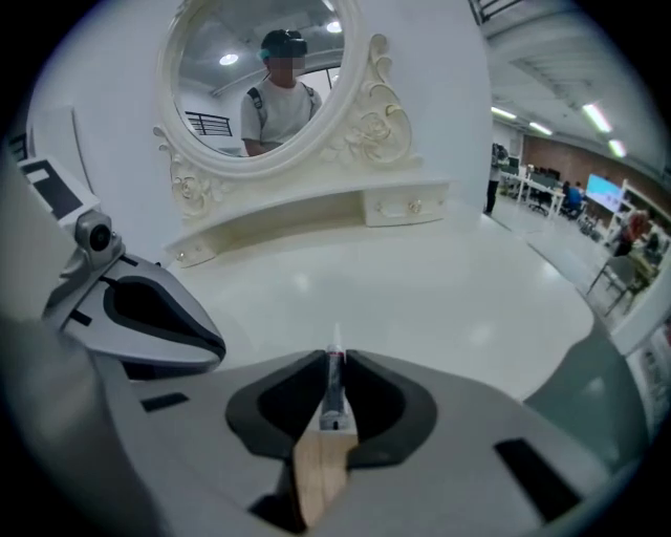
From the lens, the low shelf seen at [314, 215] is about 0.390 m away.
From the lens, the point at [403, 321] is about 0.144 m away.
From the lens, the point at [284, 250] is about 0.304 m away.
